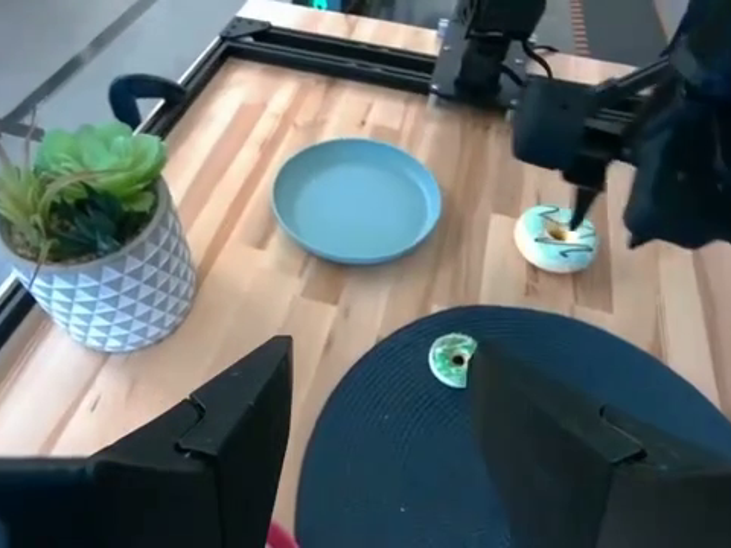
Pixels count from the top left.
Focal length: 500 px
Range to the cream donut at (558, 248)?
50.1 centimeters
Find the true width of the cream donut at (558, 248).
8.2 centimeters
